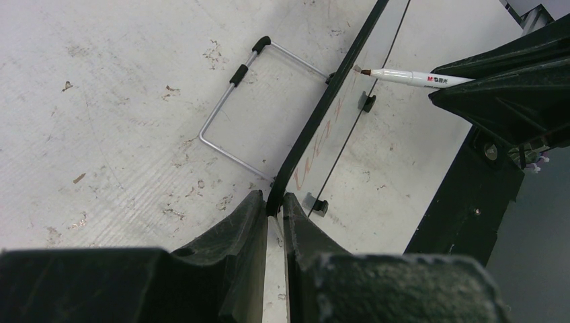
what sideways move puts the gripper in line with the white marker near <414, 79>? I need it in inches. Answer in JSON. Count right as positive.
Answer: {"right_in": 3.8}
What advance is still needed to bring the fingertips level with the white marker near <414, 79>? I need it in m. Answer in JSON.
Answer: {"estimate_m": 0.094}
